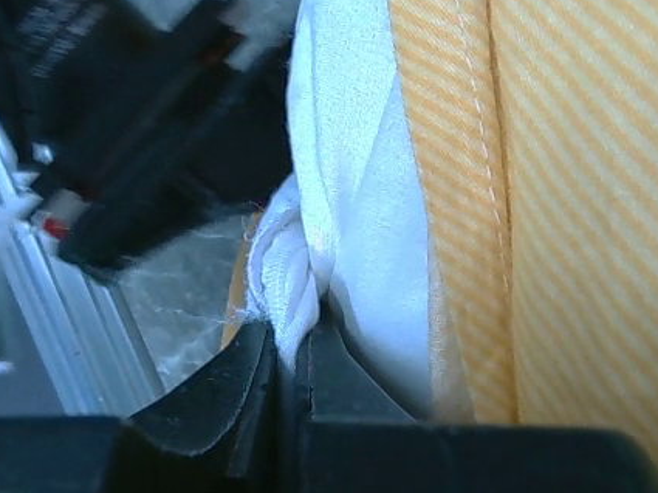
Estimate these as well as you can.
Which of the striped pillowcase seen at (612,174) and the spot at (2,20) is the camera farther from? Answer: The spot at (2,20).
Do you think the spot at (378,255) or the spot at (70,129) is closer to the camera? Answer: The spot at (378,255).
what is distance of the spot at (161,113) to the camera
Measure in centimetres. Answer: 17.8 centimeters.
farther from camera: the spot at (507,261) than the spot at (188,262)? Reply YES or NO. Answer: NO.
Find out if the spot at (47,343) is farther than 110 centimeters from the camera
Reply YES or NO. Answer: NO.
